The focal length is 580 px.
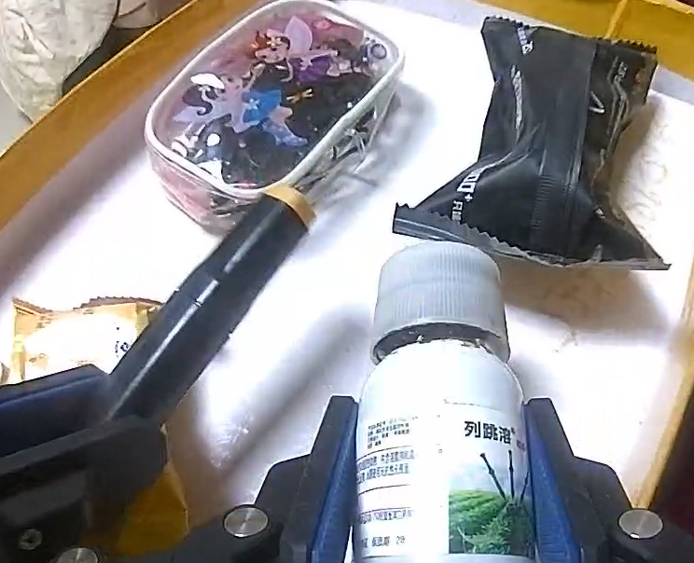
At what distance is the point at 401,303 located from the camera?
0.383 ft

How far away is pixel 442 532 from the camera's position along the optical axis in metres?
0.08

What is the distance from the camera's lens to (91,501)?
0.10 m

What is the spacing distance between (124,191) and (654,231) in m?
0.20

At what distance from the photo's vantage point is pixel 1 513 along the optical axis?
0.08 m

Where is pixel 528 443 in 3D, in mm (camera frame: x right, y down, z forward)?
(33, 30, 99)

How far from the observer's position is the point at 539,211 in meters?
0.14

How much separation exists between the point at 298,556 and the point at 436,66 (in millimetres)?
209

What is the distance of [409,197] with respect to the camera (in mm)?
191

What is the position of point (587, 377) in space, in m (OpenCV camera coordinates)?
(0.065, 0.027, 0.145)

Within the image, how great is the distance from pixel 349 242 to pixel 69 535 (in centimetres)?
12.2

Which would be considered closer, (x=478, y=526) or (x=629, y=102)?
(x=478, y=526)

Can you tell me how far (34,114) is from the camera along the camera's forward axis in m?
1.57

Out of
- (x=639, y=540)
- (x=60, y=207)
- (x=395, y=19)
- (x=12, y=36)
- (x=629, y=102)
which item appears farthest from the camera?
(x=12, y=36)

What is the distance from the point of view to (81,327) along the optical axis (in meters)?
0.15

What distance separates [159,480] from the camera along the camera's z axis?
0.13 m

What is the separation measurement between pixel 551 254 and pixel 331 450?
76 mm

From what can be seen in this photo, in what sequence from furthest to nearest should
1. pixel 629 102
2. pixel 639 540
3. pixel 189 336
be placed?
pixel 629 102 > pixel 189 336 > pixel 639 540

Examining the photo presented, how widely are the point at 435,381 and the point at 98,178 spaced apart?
177mm

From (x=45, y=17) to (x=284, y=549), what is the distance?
5.562 ft

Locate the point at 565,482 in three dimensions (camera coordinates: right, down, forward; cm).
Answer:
(3.4, 3.3, 8.3)

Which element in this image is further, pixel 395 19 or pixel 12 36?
pixel 12 36

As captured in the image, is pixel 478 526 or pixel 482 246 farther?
pixel 482 246
